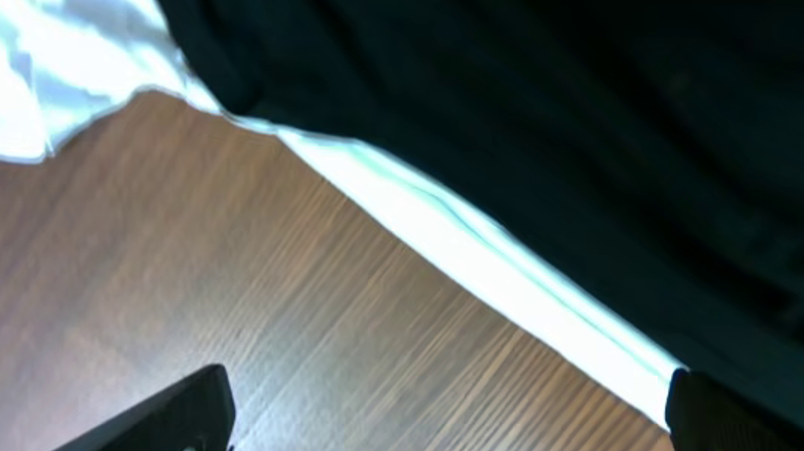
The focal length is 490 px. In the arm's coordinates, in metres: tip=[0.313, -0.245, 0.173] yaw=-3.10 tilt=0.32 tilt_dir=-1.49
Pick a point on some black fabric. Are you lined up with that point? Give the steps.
Black fabric: at (670, 97)
Spot straight below the gripper: (465, 241)
Error right in the picture ≈ 0.099 m
Error up in the picture ≈ 0.075 m
Picture right, in the arm's axes = (cos(yaw), sin(yaw)) = (cos(-3.10), sin(-3.10)) = (-0.999, -0.042)
Picture up, in the arm's axes = (-sin(yaw), cos(yaw)) = (0.042, -0.999)
Move = error right × picture right + error up × picture up = 0.099 × (-0.999, -0.042) + 0.075 × (0.042, -0.999) = (-0.096, -0.079) m
Goal = tip + move = (0.313, -0.245) + (-0.096, -0.079) = (0.217, -0.324) m
Length of the move = √((-0.096)² + (-0.079)²) = 0.124 m
Lined up (within 0.02 m)? 0.124 ≥ 0.02, so no
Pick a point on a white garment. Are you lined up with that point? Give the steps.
White garment: at (80, 49)
Spot straight below the gripper: (465, 241)
Error right in the picture ≈ -0.211 m
Error up in the picture ≈ 0.103 m
Picture right, in the arm's axes = (cos(yaw), sin(yaw)) = (cos(-3.10), sin(-3.10)) = (-0.999, -0.042)
Picture up, in the arm's axes = (-sin(yaw), cos(yaw)) = (0.042, -0.999)
Move = error right × picture right + error up × picture up = -0.211 × (-0.999, -0.042) + 0.103 × (0.042, -0.999) = (0.215, -0.094) m
Goal = tip + move = (0.313, -0.245) + (0.215, -0.094) = (0.528, -0.339) m
Length of the move = √(0.215² + (-0.094)²) = 0.235 m
Lined up (within 0.02 m)? 0.235 ≥ 0.02, so no
